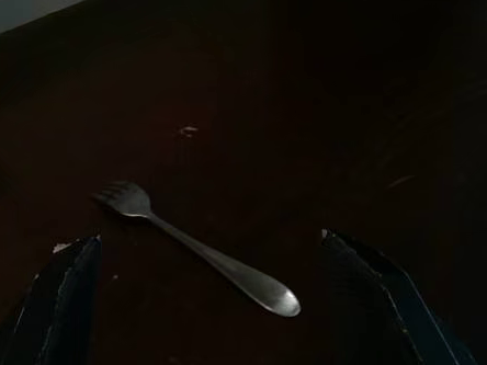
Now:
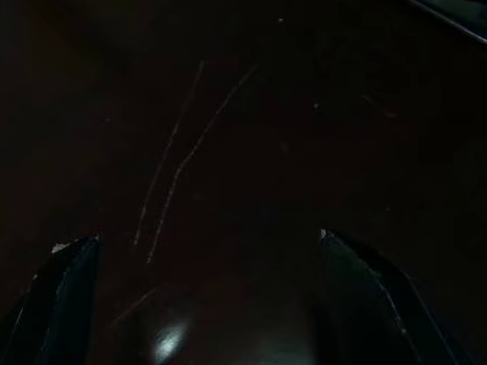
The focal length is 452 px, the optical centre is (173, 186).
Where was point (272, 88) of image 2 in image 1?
[96, 352]
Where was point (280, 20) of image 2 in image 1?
[113, 278]
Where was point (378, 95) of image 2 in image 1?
[182, 363]
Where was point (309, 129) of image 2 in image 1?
out of view
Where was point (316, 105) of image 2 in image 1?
out of view
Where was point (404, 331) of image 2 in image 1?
on the gripper
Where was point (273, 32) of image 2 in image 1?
[106, 290]
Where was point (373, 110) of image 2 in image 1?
out of view
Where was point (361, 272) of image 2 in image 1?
on the gripper
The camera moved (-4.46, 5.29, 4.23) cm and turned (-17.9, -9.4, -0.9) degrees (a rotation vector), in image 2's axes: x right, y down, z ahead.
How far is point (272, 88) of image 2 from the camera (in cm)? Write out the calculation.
Same point in image 1: (96, 352)
Lens distortion: small
Corrected for the turn = (96, 352) rotated by (17.9, 9.4, 0.9) degrees = (172, 202)
Shift in y = 202 - 88 = 114 px
Pixels from centre = 202 - 186 = 16 px
Depth = (focal length * move down - pixels from centre * move ahead) / shift = (452 * 5.29 - 16 * 4.23) / 114 = (2391.08 - 67.68) / 114 = 2323.4 / 114 = 20.4 cm
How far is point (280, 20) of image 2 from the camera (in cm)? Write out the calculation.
Same point in image 1: (113, 278)
Lens distortion: small
Corrected for the turn = (113, 278) rotated by (17.9, 9.4, 0.9) degrees = (188, 135)
Shift in y = 135 - 20 = 115 px
Pixels from centre = 135 - 186 = -51 px
Depth = (focal length * move down - pixels from centre * move ahead) / shift = (452 * 5.29 - (-51) * 4.23) / 115 = (2391.08 - (-215.73)) / 115 = 2606.81 / 115 = 22.7 cm
